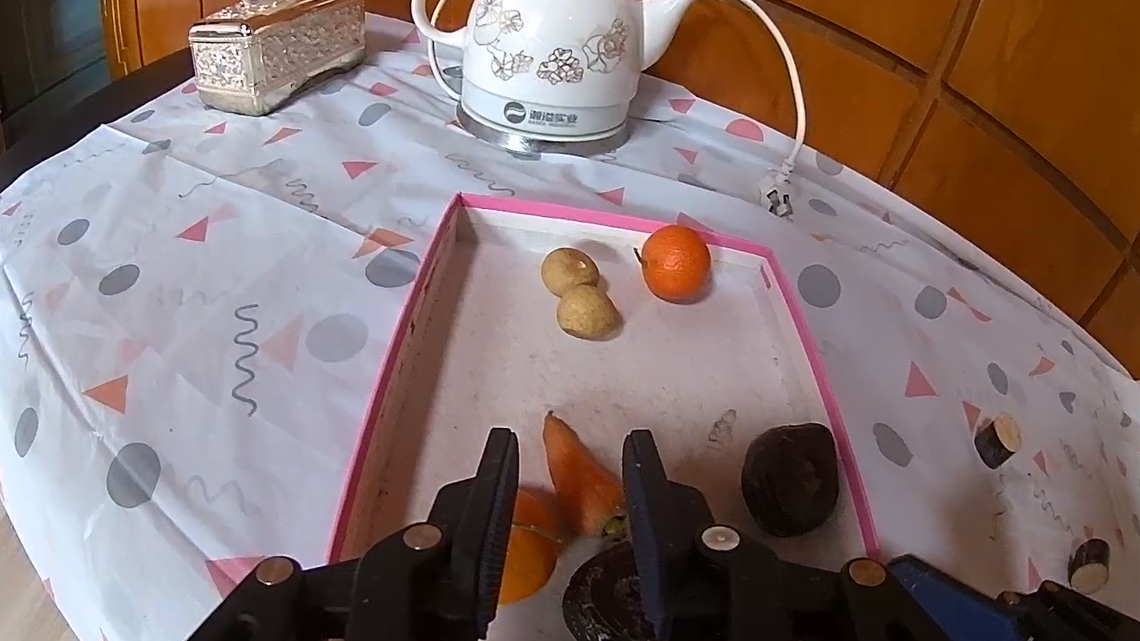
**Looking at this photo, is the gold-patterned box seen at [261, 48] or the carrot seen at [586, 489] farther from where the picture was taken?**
The gold-patterned box is further.

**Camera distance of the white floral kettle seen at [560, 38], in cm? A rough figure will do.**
Roughly 31 cm from the viewpoint.

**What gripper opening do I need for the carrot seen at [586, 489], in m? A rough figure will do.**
0.02 m, roughly.

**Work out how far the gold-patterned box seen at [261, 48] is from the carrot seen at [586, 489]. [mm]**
Looks like 432 mm.

